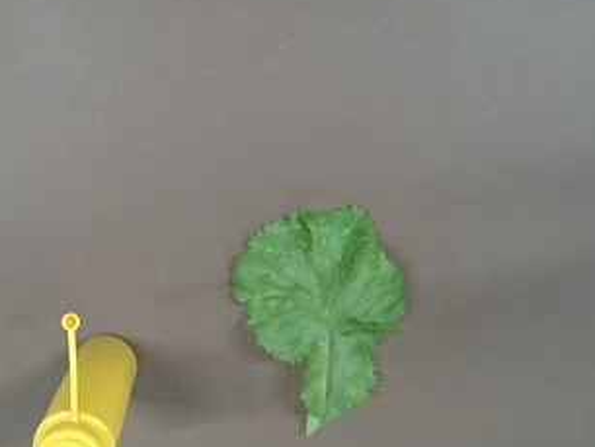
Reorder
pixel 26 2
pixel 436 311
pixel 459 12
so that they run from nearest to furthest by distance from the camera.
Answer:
pixel 26 2 → pixel 459 12 → pixel 436 311

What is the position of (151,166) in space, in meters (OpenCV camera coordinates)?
(-0.104, -0.040, 0.528)

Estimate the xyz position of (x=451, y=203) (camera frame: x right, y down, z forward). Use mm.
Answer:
(107, -13, 557)

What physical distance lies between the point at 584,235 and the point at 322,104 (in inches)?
8.28

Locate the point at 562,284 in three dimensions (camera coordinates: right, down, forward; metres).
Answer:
(0.189, 0.045, 0.576)

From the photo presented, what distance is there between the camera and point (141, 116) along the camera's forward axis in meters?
0.521

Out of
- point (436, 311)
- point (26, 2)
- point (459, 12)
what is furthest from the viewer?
point (436, 311)

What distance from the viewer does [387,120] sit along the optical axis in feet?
1.775

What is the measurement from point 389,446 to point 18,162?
13.71 inches

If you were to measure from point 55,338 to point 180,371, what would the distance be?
9.7cm

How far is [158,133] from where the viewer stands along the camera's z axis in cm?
52.5

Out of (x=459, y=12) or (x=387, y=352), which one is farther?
(x=387, y=352)

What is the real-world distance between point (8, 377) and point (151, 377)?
0.109 metres

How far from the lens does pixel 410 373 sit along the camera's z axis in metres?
0.577

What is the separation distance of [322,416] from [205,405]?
88 millimetres

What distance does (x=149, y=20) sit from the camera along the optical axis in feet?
1.675

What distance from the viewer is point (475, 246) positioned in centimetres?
56.4

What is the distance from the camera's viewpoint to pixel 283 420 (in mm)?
573

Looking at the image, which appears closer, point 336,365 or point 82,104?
point 82,104

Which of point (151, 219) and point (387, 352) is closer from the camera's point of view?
point (151, 219)

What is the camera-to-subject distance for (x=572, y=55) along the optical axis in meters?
0.547

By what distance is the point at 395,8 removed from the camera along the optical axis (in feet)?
1.733

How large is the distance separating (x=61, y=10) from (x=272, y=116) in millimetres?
161
